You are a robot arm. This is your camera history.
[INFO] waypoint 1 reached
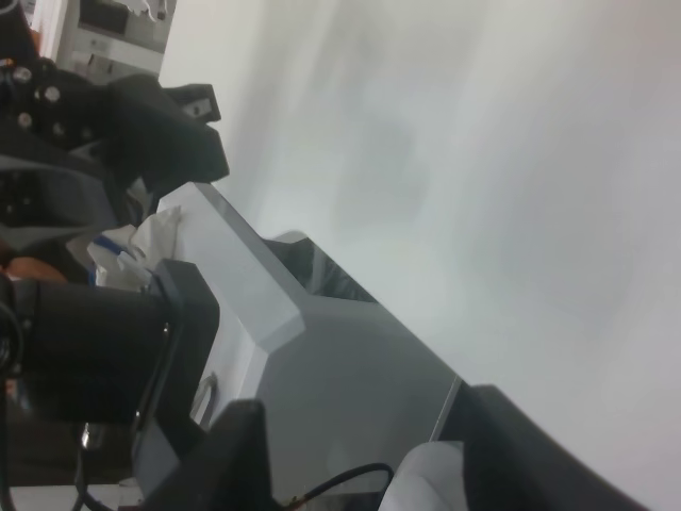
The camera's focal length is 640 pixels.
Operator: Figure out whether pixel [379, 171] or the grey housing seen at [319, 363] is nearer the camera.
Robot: Pixel [379, 171] is in front.
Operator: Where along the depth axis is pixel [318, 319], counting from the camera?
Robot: It's roughly 0.907 m from the lens.
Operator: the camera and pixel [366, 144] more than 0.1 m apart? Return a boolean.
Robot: true
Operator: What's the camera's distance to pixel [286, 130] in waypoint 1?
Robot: The depth is 0.385 m.
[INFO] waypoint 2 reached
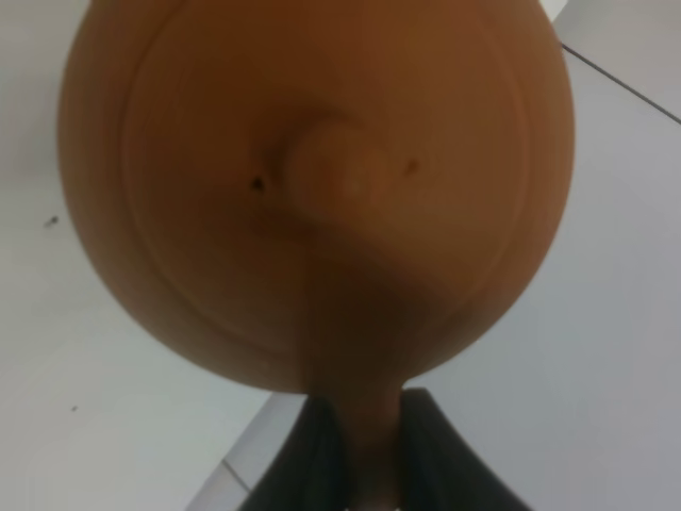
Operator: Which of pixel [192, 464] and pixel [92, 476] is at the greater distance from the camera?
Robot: pixel [192, 464]
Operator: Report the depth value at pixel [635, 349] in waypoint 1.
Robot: Somewhere near 0.179 m.
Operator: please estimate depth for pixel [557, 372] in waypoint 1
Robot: Estimated at 0.197 m.
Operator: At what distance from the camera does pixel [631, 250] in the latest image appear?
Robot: Somewhere near 0.401 m.
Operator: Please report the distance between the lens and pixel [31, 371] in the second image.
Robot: Roughly 0.212 m.
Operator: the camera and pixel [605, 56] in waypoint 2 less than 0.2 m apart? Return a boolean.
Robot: false
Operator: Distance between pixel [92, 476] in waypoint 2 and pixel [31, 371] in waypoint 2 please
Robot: My estimate is 0.111 m.
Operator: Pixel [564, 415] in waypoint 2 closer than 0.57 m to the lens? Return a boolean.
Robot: true
